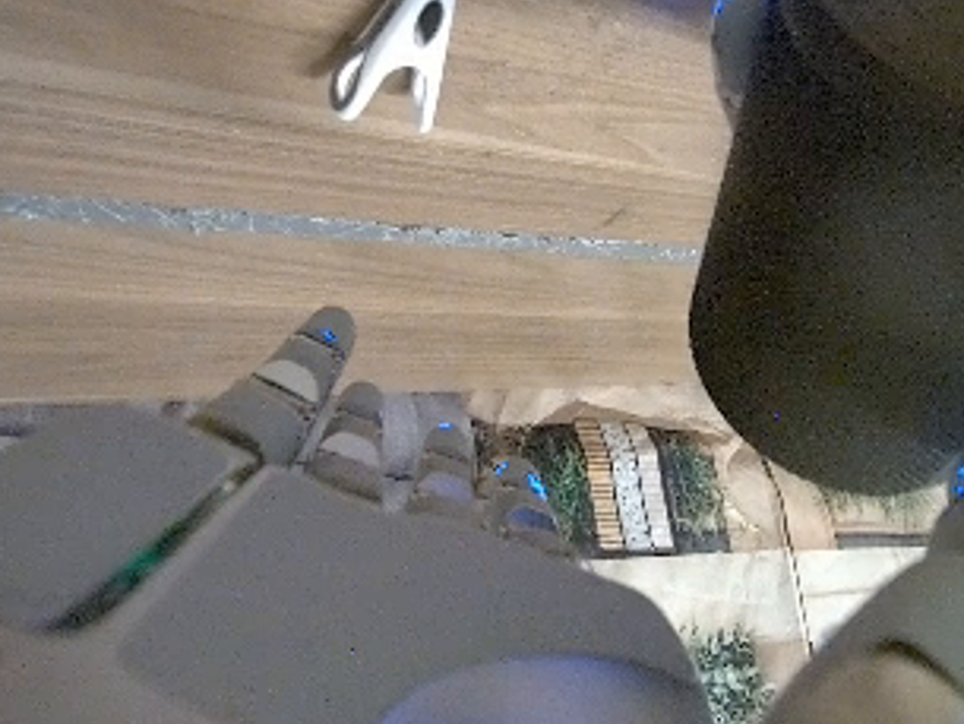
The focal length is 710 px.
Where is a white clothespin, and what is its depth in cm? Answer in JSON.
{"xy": [399, 42], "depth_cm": 21.6}
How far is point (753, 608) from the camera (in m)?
0.695
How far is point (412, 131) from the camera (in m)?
0.282
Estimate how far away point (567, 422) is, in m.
0.672
